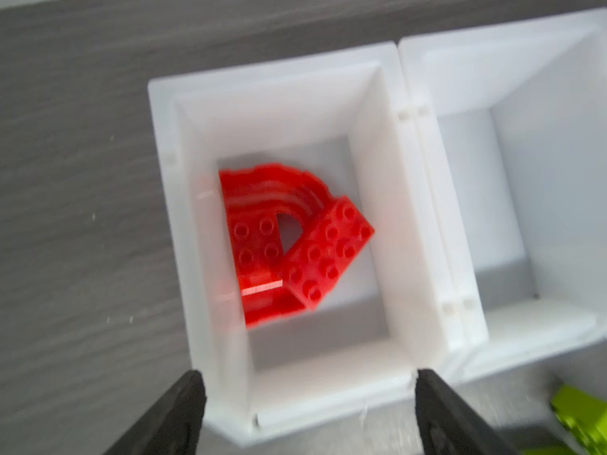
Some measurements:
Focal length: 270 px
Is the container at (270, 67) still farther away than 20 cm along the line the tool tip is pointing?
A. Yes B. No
B.
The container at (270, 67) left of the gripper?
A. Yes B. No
A.
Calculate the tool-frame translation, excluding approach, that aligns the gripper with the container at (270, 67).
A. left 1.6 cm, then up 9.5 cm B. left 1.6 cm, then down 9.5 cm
A.
